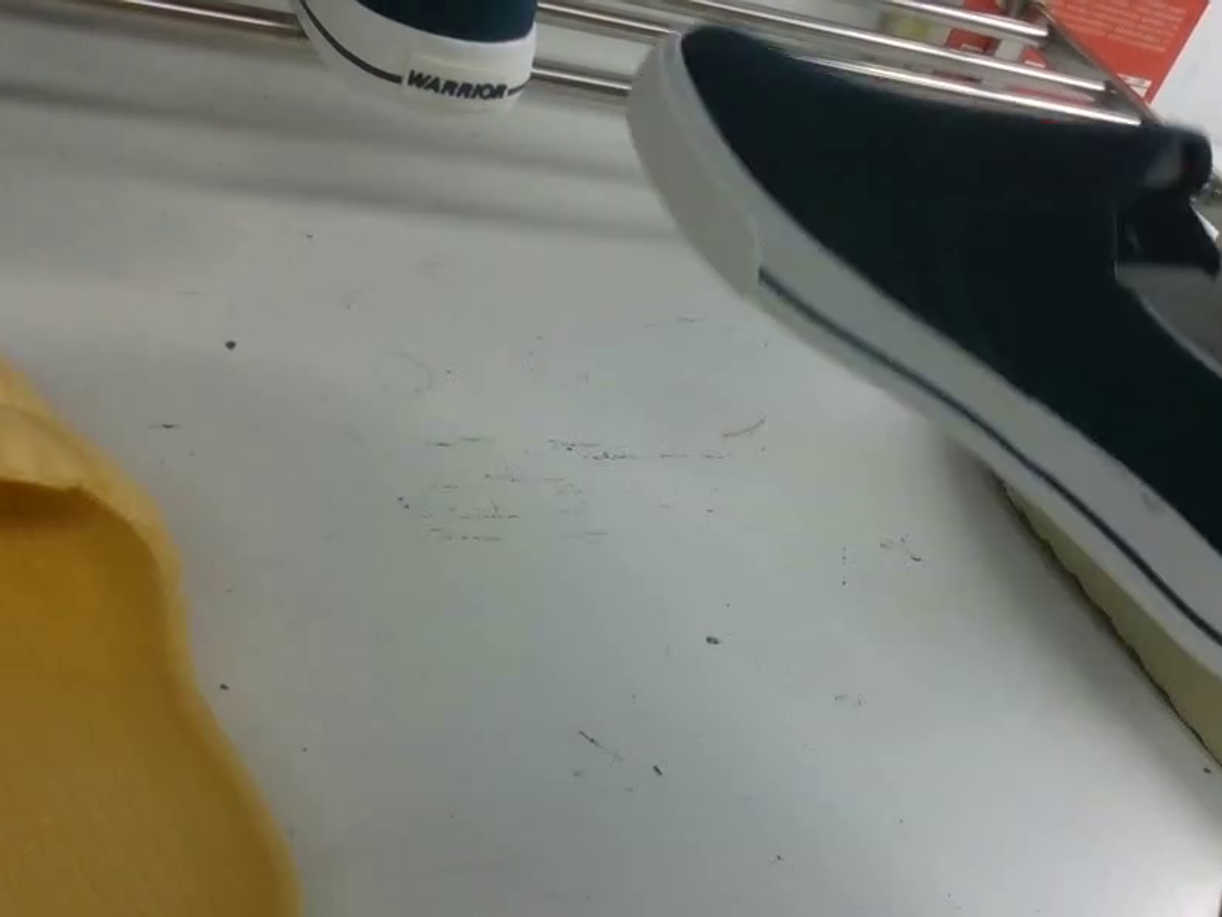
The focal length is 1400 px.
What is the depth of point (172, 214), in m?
0.473
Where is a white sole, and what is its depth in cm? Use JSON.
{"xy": [440, 75], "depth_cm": 43.1}
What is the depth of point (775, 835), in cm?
37.5
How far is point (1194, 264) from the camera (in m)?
0.370
